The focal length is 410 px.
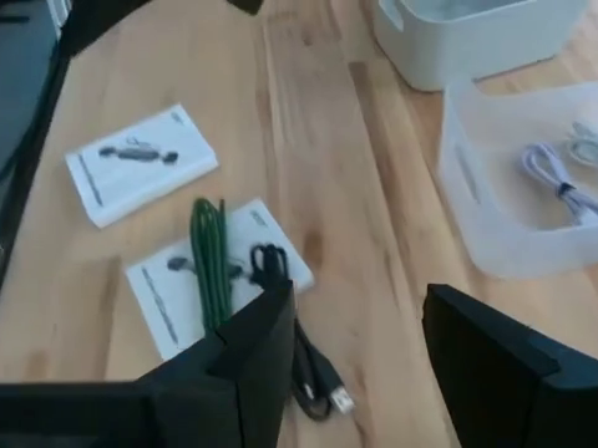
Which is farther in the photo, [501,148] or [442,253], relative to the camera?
[501,148]

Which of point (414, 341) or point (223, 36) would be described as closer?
point (414, 341)

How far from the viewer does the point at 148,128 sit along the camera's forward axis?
38.8cm

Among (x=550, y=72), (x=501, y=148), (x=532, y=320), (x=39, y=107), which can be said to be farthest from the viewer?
(x=39, y=107)

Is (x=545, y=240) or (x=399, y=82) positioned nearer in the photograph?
(x=545, y=240)

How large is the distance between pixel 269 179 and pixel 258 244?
7.7 cm

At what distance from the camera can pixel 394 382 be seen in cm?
25.7

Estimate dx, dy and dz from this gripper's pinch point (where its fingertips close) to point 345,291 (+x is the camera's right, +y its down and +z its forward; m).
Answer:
(0.017, 0.031, 0.187)

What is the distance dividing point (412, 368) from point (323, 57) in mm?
339

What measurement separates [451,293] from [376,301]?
0.665ft

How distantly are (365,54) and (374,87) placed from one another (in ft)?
0.19

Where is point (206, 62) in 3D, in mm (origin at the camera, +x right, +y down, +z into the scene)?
(-104, -181, 461)

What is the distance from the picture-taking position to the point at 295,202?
1.127ft

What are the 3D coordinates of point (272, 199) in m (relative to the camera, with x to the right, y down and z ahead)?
(-0.022, -0.021, 0.348)

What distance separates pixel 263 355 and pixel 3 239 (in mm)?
368

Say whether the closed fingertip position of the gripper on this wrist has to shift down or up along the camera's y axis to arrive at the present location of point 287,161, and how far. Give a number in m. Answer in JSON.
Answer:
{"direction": "up", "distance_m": 0.077}

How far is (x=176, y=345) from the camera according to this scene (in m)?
0.27

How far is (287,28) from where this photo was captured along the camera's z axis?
48.3cm

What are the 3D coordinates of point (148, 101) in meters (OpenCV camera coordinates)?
(-0.157, -0.129, 0.434)

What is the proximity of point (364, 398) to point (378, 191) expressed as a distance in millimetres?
167

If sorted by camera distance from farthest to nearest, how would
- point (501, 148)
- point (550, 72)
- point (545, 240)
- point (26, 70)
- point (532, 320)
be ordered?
1. point (26, 70)
2. point (550, 72)
3. point (501, 148)
4. point (532, 320)
5. point (545, 240)

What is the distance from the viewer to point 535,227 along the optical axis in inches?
12.01

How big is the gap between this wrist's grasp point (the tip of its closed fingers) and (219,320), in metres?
0.18

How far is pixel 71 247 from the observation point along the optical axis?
1.126ft

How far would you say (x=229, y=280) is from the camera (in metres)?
0.29

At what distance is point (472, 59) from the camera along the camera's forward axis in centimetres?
37.2

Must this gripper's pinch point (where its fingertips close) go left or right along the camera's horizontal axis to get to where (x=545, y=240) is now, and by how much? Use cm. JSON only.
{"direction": "right", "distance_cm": 12.5}
